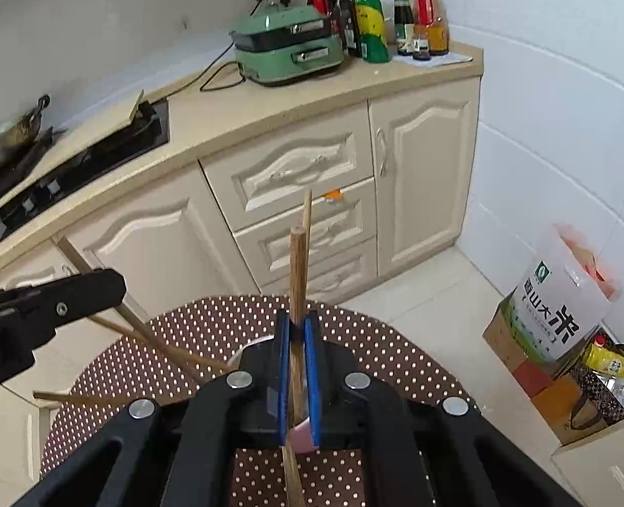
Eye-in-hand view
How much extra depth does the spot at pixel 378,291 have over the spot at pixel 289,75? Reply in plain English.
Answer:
The depth offset of the spot at pixel 378,291 relative to the spot at pixel 289,75 is 51.9 cm.
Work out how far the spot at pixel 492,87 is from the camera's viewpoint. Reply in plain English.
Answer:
The camera is separated from the spot at pixel 492,87 by 70.0 cm.
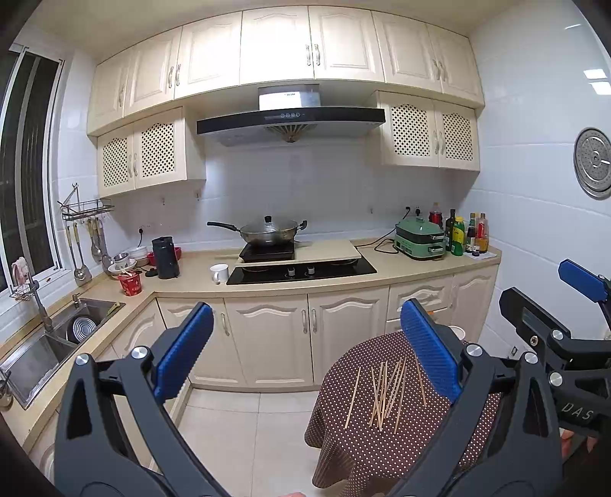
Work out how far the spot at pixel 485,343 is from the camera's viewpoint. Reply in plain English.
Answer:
The camera is separated from the spot at pixel 485,343 by 116.4 cm.
